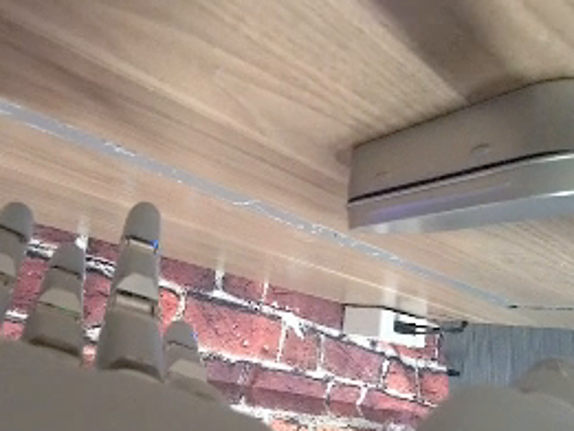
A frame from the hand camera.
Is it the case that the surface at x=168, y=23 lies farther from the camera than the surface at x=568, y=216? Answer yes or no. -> no
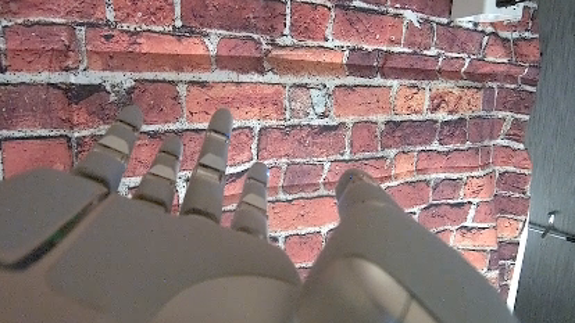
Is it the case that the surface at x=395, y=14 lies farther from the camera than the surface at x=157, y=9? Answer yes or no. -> yes
